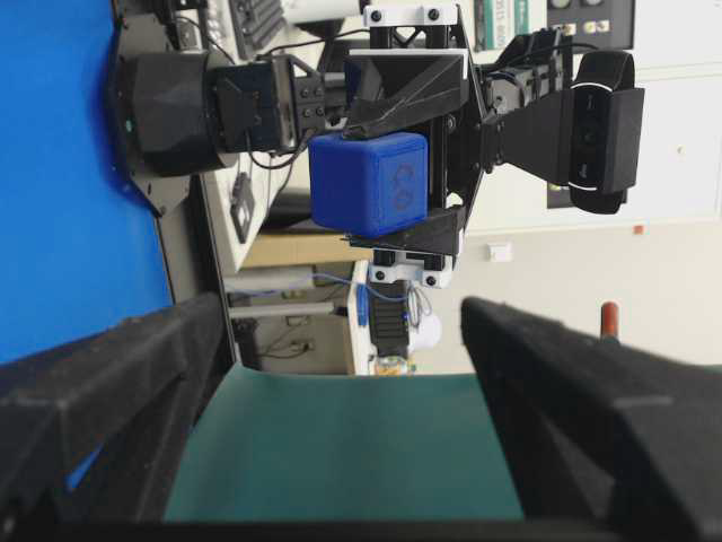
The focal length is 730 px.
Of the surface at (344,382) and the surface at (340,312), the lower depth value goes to the surface at (344,382).
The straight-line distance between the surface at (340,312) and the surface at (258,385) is 1.526 m.
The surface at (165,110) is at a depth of 0.717 m.
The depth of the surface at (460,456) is 0.827 m.
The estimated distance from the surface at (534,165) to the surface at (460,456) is 0.485 m.
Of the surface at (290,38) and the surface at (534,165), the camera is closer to the surface at (534,165).
